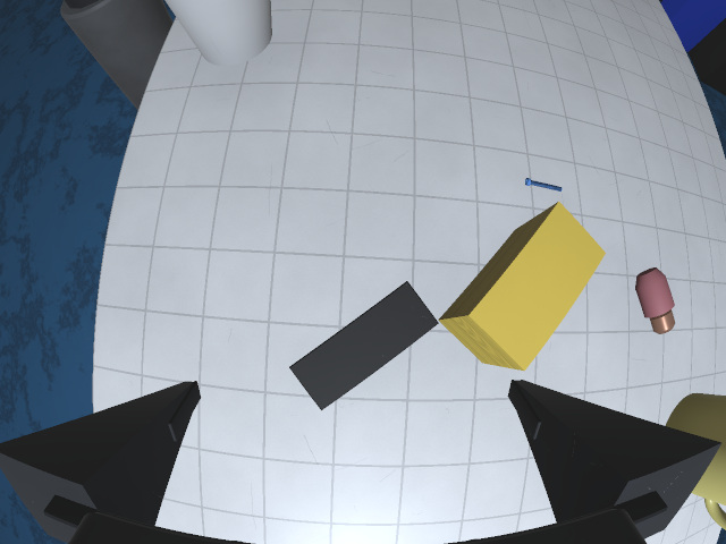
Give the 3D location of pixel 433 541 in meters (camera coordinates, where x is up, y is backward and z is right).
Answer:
(-0.150, -0.167, 0.039)

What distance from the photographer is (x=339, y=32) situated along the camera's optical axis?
0.216m

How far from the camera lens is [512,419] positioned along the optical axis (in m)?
0.180

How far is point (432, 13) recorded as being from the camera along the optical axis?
0.733 feet

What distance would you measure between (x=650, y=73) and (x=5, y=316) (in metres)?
1.642

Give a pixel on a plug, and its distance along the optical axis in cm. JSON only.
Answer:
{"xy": [656, 299], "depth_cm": 17.6}

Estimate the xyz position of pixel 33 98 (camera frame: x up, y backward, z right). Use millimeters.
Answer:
(719, -986, -1360)

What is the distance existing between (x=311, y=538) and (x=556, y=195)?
244 millimetres

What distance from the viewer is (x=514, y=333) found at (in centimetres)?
13.9

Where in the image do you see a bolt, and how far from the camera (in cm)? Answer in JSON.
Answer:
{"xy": [542, 185], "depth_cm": 20.0}

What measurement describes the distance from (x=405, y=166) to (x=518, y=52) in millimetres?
136

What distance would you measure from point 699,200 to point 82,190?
1389 mm

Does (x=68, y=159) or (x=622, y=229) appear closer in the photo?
(x=622, y=229)

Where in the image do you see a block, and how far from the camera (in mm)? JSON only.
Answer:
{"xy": [364, 346], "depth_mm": 170}

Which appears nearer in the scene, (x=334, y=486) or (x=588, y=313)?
(x=334, y=486)

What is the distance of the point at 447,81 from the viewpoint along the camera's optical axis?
0.212 m

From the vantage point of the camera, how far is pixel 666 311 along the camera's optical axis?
17.3cm

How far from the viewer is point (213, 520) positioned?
163 mm

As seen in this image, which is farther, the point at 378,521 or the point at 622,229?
the point at 622,229

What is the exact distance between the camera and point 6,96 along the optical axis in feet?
3.234
